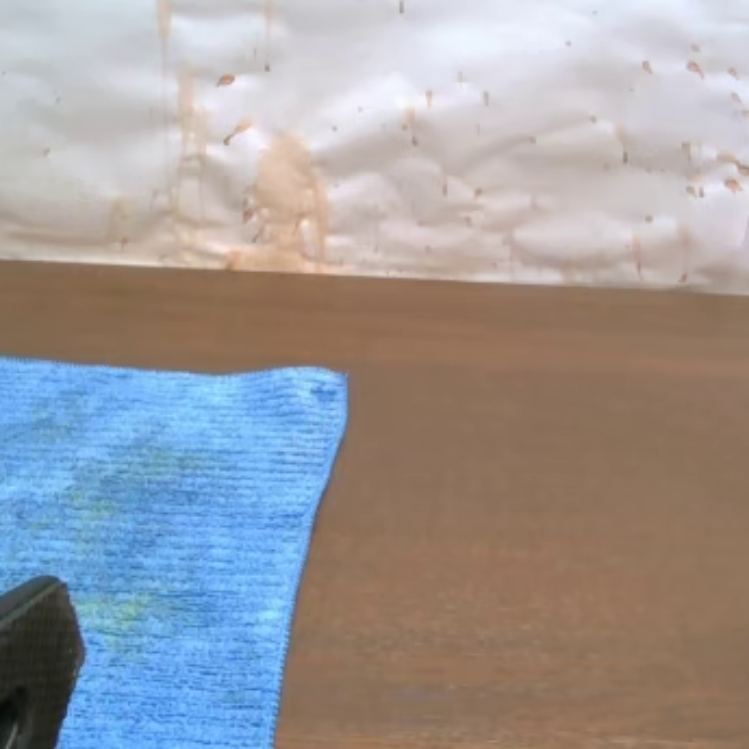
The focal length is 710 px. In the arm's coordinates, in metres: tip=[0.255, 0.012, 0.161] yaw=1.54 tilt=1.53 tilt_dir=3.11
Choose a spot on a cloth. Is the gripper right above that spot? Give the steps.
Cloth: pixel (127, 480)
Where the gripper would land: below the image
Error right in the image ≈ -0.153 m
Error up in the image ≈ 0.219 m
Image right, in the arm's axes = (cos(yaw), sin(yaw)) = (cos(1.54), sin(1.54)) = (0.031, 1.000)
Image up, in the arm's axes = (-sin(yaw), cos(yaw)) = (-1.000, 0.031)
Move = error right × image right + error up × image up = -0.153 × (0.031, 1.000) + 0.219 × (-1.000, 0.031) = (-0.224, -0.146) m
Goal = tip + move = (0.255, 0.012) + (-0.224, -0.146) = (0.031, -0.134) m
Distance to move = √((-0.224)² + (-0.146)²) = 0.267 m
Lined up (within 0.02 m)? 0.267 ≥ 0.02, so no
